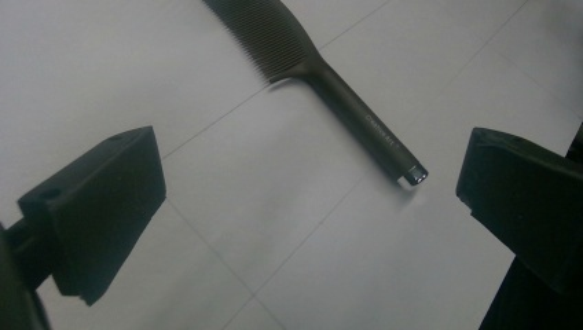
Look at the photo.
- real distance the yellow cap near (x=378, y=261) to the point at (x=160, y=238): No yellow cap visible
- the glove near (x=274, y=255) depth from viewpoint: No glove in view
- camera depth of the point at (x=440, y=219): 19.8 cm
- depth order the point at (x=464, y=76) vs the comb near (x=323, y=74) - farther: The point at (x=464, y=76)
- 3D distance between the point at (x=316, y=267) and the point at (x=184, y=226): 7.8 cm
